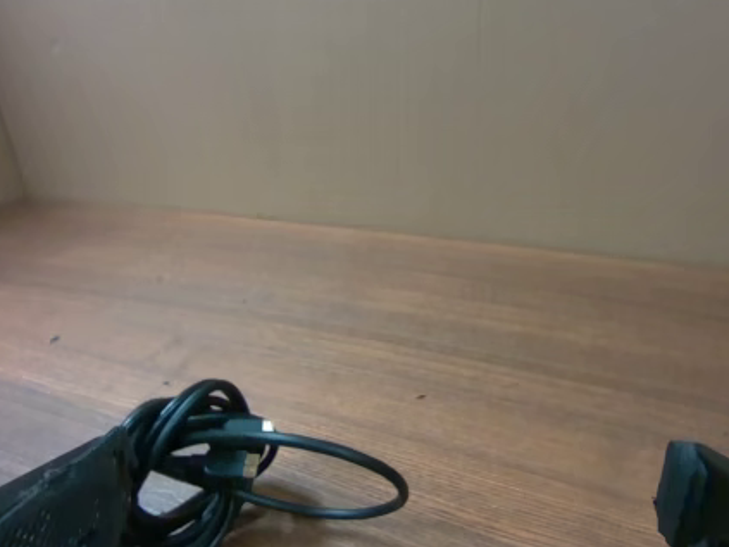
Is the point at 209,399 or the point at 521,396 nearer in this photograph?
the point at 209,399

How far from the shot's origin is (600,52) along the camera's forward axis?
1.688 ft

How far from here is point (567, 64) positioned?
0.53m

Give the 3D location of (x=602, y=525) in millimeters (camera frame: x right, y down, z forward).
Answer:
(129, 136, 295)

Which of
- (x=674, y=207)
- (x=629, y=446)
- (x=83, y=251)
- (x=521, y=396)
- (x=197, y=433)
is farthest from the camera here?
(x=83, y=251)

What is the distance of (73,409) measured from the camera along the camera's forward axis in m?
0.44

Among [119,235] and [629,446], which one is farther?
[119,235]

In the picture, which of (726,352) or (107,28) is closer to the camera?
(726,352)

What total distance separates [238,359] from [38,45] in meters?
0.67

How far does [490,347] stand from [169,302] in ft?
1.08

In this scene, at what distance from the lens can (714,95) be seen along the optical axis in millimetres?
485

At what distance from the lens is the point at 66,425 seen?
16.62 inches

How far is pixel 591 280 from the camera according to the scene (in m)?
0.54

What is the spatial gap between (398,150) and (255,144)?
0.21 m

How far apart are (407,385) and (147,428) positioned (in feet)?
0.65

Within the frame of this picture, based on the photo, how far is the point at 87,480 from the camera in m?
0.09

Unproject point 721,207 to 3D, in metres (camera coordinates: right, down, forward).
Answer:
(0.350, -0.064, 0.520)

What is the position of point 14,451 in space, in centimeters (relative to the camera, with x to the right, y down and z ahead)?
(-24.0, 12.2, 40.3)

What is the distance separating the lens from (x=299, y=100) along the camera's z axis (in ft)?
2.26

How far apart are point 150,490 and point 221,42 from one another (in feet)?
1.81

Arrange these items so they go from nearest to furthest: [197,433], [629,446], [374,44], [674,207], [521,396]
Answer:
[197,433]
[629,446]
[521,396]
[674,207]
[374,44]

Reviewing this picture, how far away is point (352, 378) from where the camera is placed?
437 mm

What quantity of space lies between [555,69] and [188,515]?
0.49 m
